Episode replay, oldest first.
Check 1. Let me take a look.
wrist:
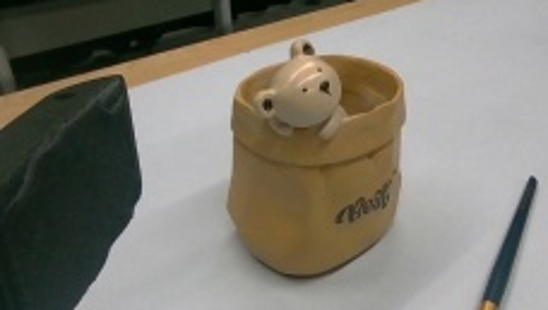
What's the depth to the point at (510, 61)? 44 centimeters.
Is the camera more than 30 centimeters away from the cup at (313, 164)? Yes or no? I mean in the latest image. No.
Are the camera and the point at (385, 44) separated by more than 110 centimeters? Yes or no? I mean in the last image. No.
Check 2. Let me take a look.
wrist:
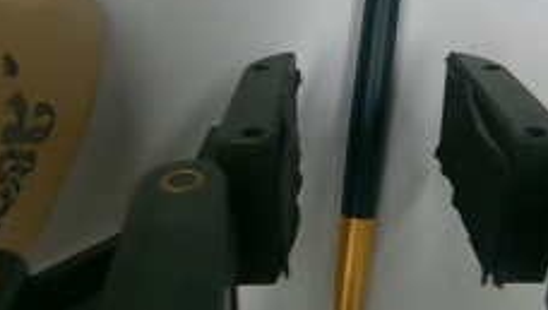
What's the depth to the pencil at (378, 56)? 11 centimeters.
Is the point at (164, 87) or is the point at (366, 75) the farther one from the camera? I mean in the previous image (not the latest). The point at (164, 87).
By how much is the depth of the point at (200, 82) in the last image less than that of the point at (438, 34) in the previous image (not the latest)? 39 centimeters.
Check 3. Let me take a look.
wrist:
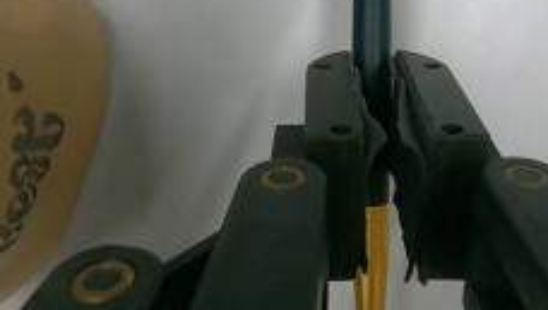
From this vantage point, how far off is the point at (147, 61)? 12 centimeters.
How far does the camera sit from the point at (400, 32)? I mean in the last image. 12 centimeters.
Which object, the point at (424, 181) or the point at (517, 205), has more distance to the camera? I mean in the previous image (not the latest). The point at (424, 181).
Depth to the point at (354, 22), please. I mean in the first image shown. 55 centimeters.
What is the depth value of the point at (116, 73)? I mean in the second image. 12 centimeters.
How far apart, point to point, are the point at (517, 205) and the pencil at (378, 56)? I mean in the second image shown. 5 centimeters.
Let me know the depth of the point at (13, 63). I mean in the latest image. 9 centimeters.
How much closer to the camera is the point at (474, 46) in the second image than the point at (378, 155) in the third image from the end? 11 centimeters.
